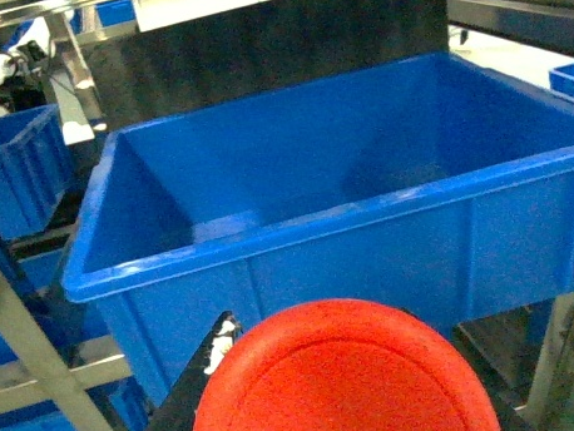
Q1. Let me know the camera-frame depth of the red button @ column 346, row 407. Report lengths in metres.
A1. 0.065 m

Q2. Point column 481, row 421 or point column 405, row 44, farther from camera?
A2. Point column 405, row 44

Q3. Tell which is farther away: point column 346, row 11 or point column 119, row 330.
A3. Point column 346, row 11

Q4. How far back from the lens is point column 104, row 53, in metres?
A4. 0.625 m

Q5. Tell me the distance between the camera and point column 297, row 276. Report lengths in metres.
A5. 0.399 m

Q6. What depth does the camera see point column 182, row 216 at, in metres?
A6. 0.725 m

